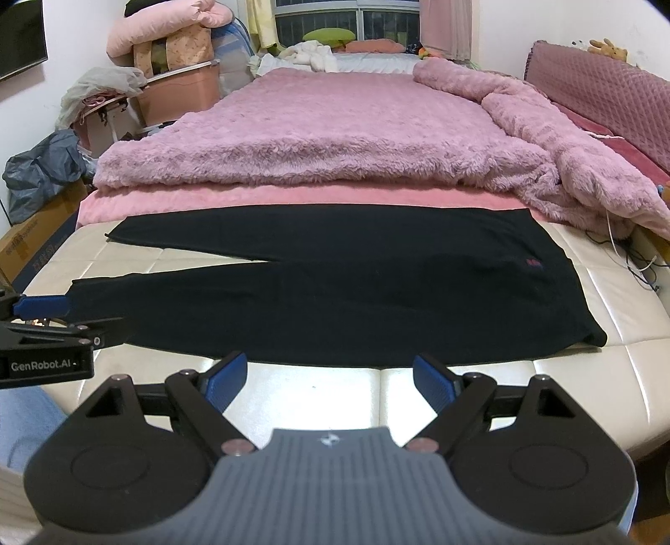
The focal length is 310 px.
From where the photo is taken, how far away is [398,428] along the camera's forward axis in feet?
0.942

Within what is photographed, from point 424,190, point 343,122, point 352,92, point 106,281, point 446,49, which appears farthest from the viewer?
point 446,49

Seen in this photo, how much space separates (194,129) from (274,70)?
1.302 metres

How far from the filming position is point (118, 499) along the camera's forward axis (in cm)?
3.5

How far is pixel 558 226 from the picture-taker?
0.528 m

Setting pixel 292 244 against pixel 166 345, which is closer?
pixel 166 345

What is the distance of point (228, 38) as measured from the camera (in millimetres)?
1680

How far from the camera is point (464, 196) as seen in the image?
0.606 metres

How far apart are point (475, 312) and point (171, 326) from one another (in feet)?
1.350

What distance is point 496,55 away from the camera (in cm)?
166.8

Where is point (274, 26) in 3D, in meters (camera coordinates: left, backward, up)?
(0.423, -1.773, 1.932)

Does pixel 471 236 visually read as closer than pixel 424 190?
Yes

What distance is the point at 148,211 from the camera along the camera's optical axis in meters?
0.656

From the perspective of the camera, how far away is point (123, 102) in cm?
141.4

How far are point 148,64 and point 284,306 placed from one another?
210.0 cm

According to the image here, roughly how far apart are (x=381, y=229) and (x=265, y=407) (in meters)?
0.346

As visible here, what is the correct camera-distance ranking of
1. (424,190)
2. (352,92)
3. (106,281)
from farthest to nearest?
(352,92), (424,190), (106,281)

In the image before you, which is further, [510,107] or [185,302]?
[510,107]

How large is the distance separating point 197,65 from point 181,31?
28.2cm

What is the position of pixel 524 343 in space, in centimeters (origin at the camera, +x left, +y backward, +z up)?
(-24.6, -34.1, -7.8)

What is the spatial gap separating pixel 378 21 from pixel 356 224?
2734mm

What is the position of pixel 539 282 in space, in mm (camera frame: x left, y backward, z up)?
(-320, -405, 0)

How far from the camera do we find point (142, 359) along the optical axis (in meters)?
0.360
